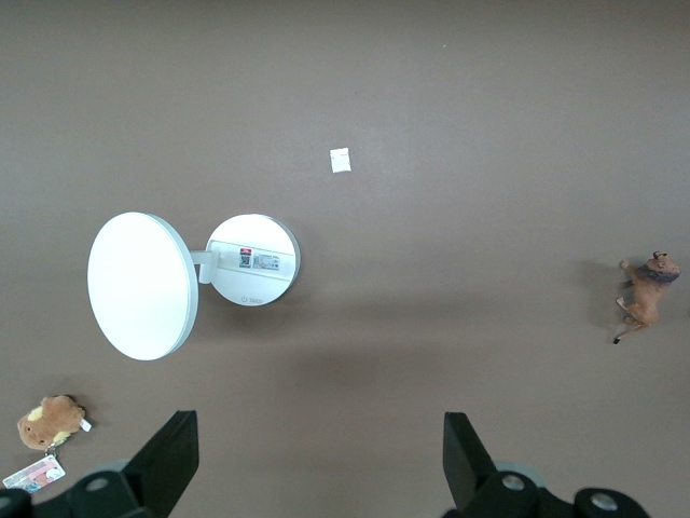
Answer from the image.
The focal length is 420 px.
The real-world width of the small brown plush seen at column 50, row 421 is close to 2.3 in.
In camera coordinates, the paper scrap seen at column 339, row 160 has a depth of 21.4 in.
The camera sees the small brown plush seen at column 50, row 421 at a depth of 22.1 in.
